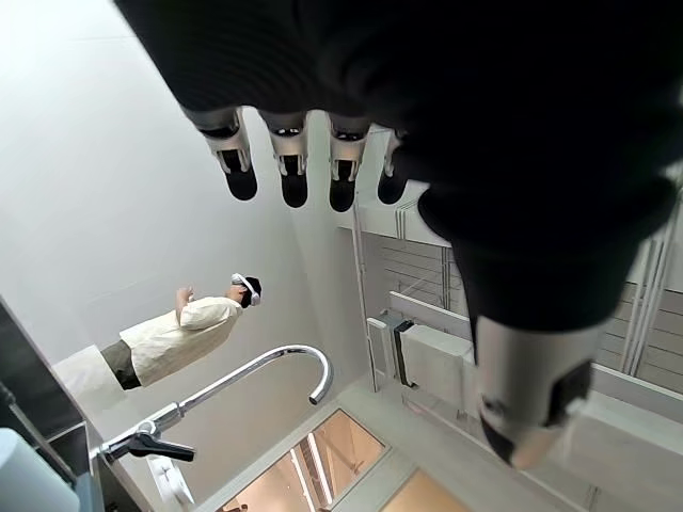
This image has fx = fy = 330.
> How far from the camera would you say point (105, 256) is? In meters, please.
2.439
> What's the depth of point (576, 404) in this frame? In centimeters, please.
6.7
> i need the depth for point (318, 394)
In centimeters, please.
66.2
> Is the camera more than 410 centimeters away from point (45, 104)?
nope
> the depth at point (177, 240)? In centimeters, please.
269.6
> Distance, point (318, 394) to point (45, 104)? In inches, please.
104.7
